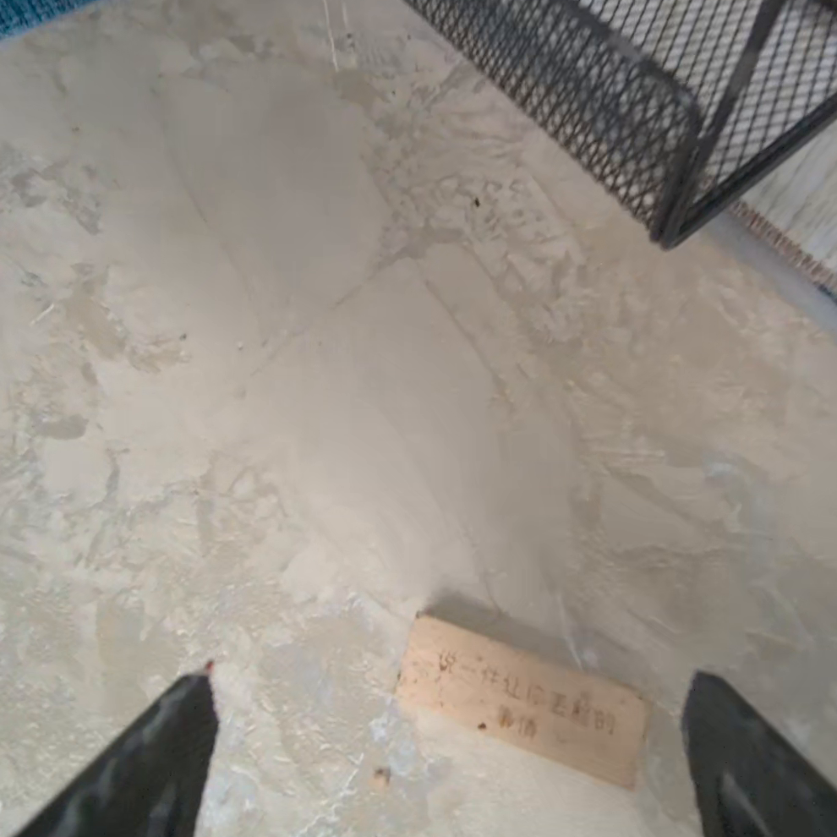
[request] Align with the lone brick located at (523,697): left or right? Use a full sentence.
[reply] Relative to the end effector, the lone brick located at (523,697) falls on the right.
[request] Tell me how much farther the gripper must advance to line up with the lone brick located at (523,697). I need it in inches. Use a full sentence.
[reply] The forward offset of the lone brick located at (523,697) from the gripper's fingertips along the tool axis is 2.1 inches.
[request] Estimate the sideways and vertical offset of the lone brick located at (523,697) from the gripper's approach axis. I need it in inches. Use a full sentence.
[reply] The alignment correction needed for the lone brick located at (523,697) in the gripper's own frame is 1.0 inches to the right and 2.7 inches down.
